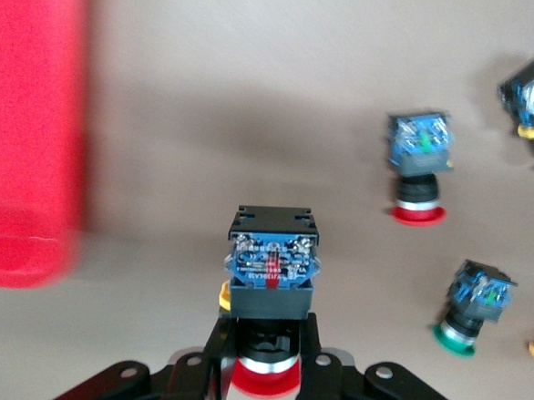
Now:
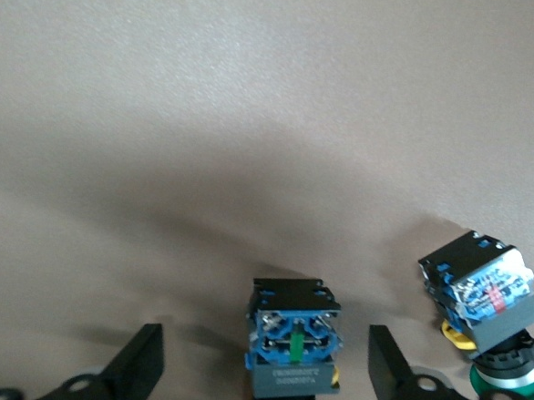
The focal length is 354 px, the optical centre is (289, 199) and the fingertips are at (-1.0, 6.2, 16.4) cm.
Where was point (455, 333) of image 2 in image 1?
[526, 130]
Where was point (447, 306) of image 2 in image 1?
[520, 112]
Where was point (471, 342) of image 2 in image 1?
out of view
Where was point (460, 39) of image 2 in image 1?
out of view
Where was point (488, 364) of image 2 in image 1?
out of view
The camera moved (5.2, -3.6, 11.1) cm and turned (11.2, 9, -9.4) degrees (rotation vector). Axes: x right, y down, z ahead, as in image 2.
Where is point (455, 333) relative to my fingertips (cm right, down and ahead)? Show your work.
Same point in image 1: (526, 130)
Lens distortion: small
With the camera's turn undone = (526, 130) rotated by (-11.2, -9, 9.4) degrees = (453, 234)
Parallax in y = 234 - 333 = -99 px
Pixels from centre = 234 - 199 = 35 px
Depth = (focal length * move down - pixels from centre * move ahead) / parallax = (354 * (-3.6) - 35 * 11.1) / (-99) = (-1274.4 - 388.5) / (-99) = -1662.9 / (-99) = 16.8 cm
Right of the camera = (x - centre x) * depth / focal length = (455 - 289) * 16.8 / 354 = 7.9 cm
Down from the camera = (y - centre y) * depth / focal length = (333 - 199) * 16.8 / 354 = 6.4 cm
From the fingertips = (right, down, depth) - fingertips = (7.9, 6.4, 16.8) - (-1.0, 6.2, 16.4) = (8.9, 0.2, 0.4) cm
If I closed now, would that point be between the fingertips? no
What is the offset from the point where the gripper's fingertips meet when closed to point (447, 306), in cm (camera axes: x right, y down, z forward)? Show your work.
Same point in image 1: (520, 112)
Lens distortion: small
With the camera's turn undone = (520, 112) rotated by (-11.2, -9, 9.4) degrees = (449, 217)
Parallax in y = 217 - 306 = -89 px
Pixels from centre = 217 - 199 = 18 px
Depth = (focal length * move down - pixels from centre * move ahead) / parallax = (354 * (-3.6) - 18 * 11.1) / (-89) = (-1274.4 - 199.8) / (-89) = -1474.2 / (-89) = 16.6 cm
Right of the camera = (x - centre x) * depth / focal length = (447 - 289) * 16.6 / 354 = 7.4 cm
Down from the camera = (y - centre y) * depth / focal length = (306 - 199) * 16.6 / 354 = 5.0 cm
From the fingertips = (right, down, depth) - fingertips = (7.4, 5.0, 16.6) - (-1.0, 6.2, 16.4) = (8.4, -1.2, 0.2) cm
If I closed now, would that point be between the fingertips? no
